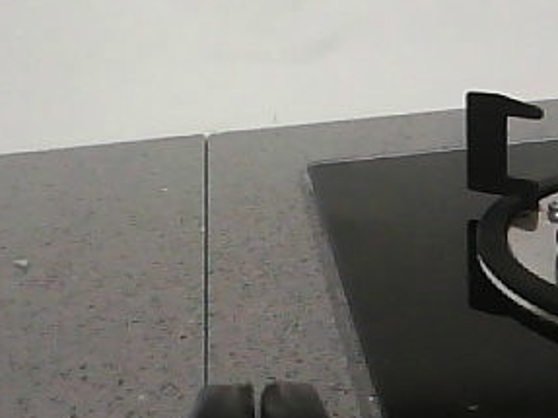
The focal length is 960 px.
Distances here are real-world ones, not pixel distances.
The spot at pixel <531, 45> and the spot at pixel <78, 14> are 313 millimeters apart.
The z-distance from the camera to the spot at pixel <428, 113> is 682 millimeters.
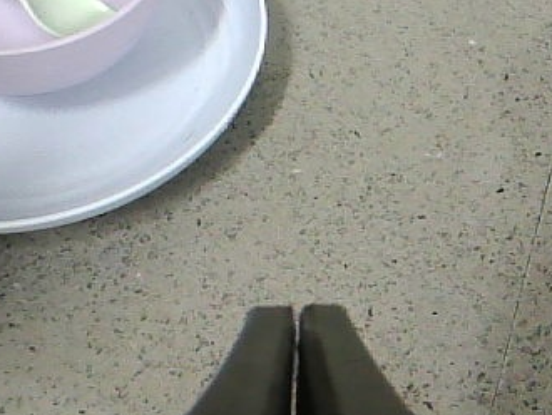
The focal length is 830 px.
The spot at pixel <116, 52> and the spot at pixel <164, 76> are 31 millimeters apart.
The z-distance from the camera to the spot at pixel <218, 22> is 402 millimeters.
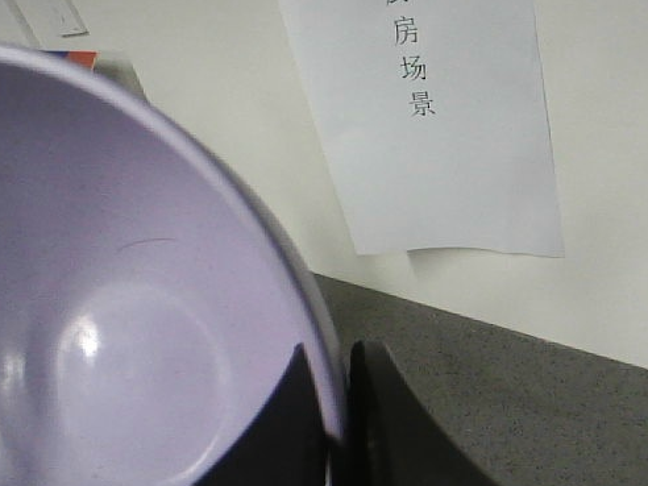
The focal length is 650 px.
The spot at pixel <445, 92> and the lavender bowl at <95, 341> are 459 millimeters apart.
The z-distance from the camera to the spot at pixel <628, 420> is 542 millimeters.
